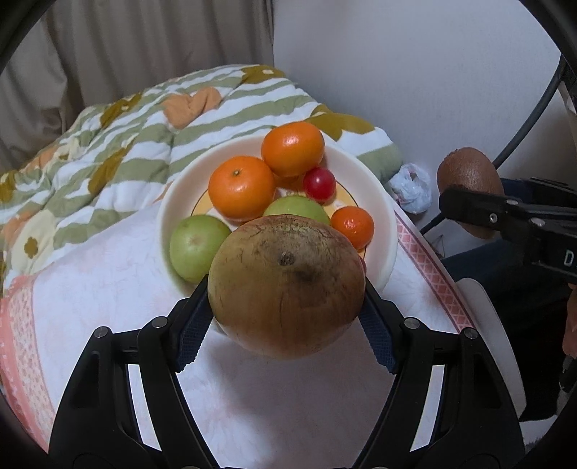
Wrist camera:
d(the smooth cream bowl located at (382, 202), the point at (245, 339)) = 16.1 cm.
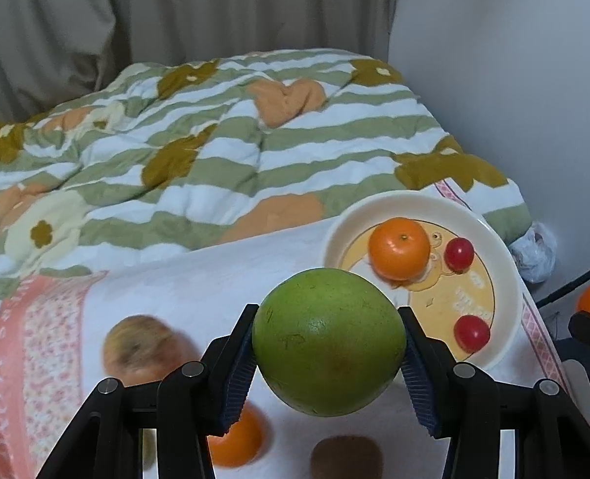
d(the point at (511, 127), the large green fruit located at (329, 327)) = 85.1 cm.
